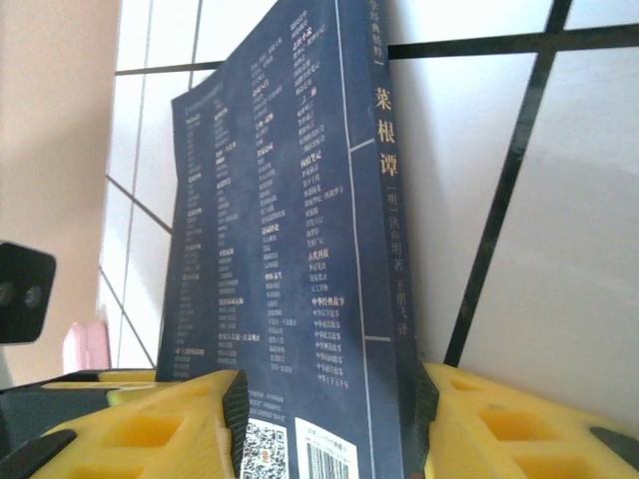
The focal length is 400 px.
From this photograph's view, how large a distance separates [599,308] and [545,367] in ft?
0.053

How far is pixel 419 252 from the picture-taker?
104 mm

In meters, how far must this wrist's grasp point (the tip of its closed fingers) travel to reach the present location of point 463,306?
0.038

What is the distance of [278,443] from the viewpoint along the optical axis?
13.2cm

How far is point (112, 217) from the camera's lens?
38.1 cm

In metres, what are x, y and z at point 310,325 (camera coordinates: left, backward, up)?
(0.003, -0.121, -0.025)

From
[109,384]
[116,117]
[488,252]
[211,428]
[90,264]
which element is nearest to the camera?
[211,428]

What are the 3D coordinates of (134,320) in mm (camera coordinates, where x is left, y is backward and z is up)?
(150, -319, -63)

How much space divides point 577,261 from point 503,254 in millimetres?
15

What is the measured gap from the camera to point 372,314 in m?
0.100

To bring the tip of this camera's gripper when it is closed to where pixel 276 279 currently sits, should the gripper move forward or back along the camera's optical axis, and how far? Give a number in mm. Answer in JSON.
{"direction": "forward", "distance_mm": 45}

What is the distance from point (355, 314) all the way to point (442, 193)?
39 millimetres

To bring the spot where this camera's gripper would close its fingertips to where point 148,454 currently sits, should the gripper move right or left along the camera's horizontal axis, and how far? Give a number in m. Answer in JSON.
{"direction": "left", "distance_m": 0.028}

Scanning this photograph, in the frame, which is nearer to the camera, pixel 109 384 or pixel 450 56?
pixel 450 56

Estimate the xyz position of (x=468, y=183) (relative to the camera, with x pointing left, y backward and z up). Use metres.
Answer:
(-0.036, -0.094, 0.014)

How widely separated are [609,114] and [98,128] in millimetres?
457

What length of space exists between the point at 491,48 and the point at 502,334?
2.55 inches

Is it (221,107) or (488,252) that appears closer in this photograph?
(488,252)

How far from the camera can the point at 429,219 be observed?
0.102m

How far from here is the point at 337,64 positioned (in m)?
0.112

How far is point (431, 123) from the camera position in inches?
4.00

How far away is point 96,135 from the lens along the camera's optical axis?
1.362ft

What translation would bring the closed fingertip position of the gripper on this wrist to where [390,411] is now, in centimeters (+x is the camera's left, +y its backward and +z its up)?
(-1.5, -0.1, -0.6)

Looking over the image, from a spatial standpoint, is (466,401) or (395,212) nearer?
(466,401)

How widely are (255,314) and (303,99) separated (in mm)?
79

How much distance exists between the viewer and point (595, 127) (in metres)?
0.074

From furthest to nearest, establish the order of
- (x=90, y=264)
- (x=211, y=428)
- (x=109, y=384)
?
(x=90, y=264)
(x=109, y=384)
(x=211, y=428)
